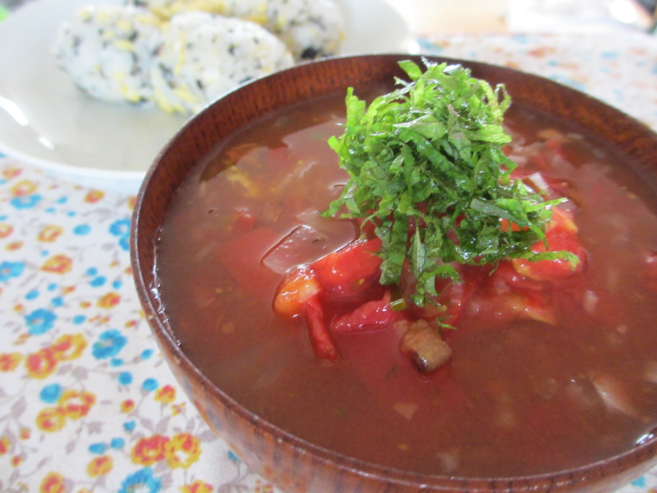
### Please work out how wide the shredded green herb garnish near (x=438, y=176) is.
Around 4.5 cm, I'd say.

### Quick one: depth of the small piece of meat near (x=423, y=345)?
15.9 cm.

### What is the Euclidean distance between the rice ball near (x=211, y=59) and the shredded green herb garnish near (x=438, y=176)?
They're about 13.6 cm apart.

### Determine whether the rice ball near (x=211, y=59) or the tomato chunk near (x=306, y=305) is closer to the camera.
The tomato chunk.

